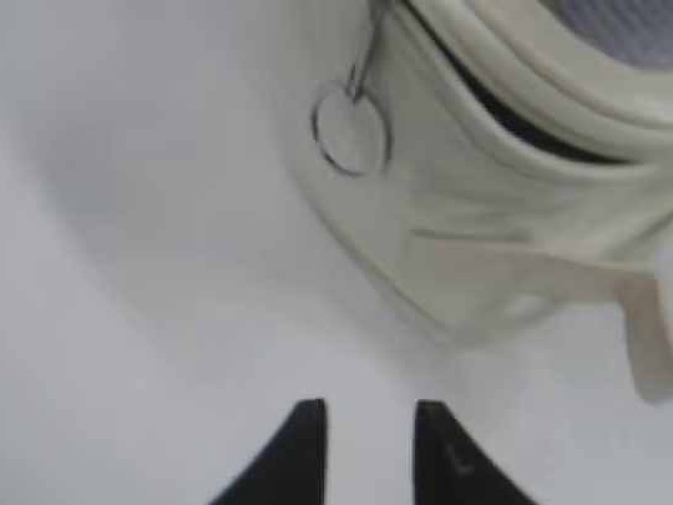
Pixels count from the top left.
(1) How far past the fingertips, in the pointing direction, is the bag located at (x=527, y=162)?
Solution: 5.7 cm
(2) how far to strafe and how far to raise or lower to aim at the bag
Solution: right: 4.0 cm and up: 4.8 cm
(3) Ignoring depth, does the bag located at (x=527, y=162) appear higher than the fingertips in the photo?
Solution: yes
